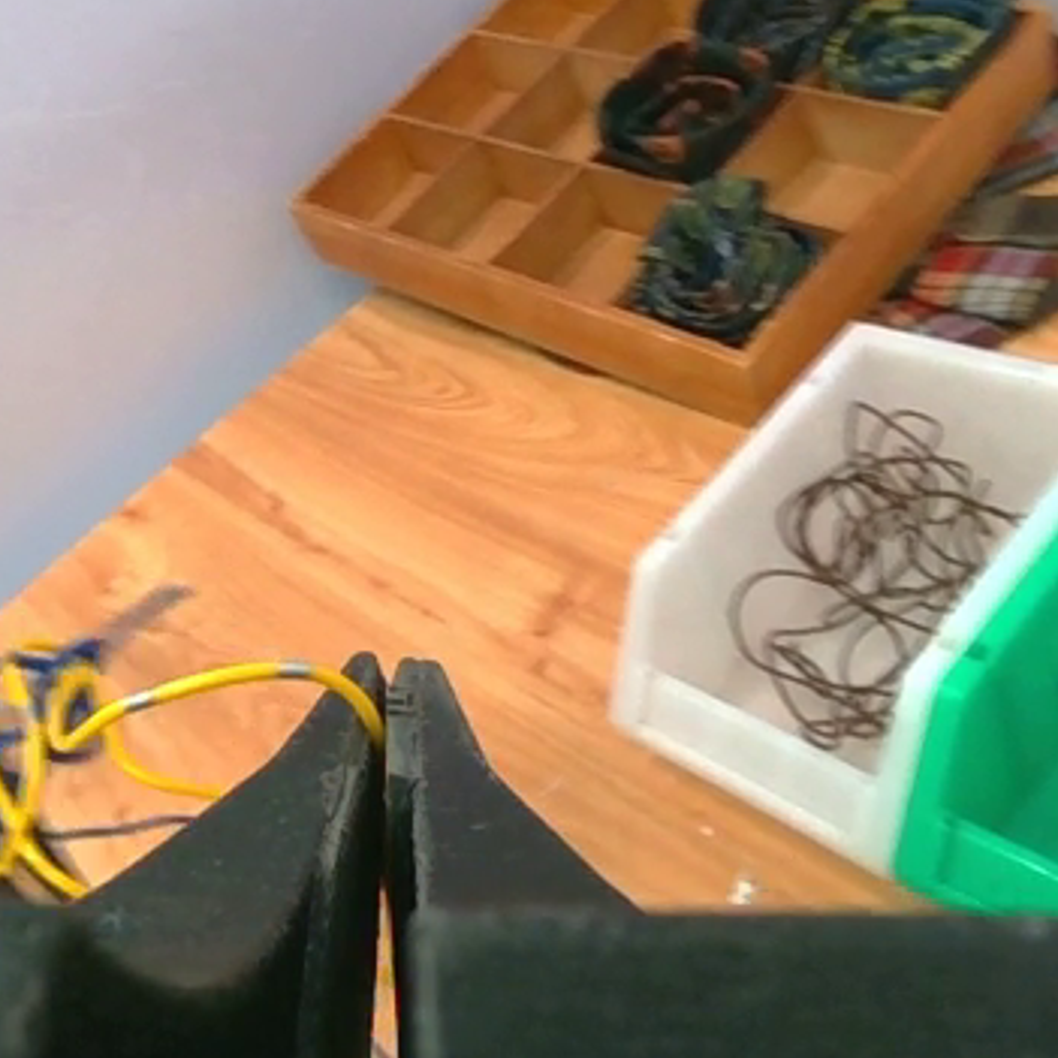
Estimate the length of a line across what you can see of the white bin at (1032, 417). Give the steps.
True span ≈ 18.4 cm
Opposite edges: (722, 785), (969, 350)
Apparent span = √((969 − 722)² + (785 − 350)²) = 500 px
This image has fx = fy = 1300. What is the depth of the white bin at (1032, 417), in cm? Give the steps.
Distance from the camera = focal length × true span ÷ apparent span = 1300 × 18.4 ÷ 500 = 47.8 cm
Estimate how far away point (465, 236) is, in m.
0.78
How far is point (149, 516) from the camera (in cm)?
77.1
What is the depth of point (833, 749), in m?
0.45
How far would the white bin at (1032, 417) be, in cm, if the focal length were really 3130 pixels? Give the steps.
Distance from the camera = focal length × true span ÷ apparent span = 3130 × 18.4 ÷ 500 = 115.2 cm
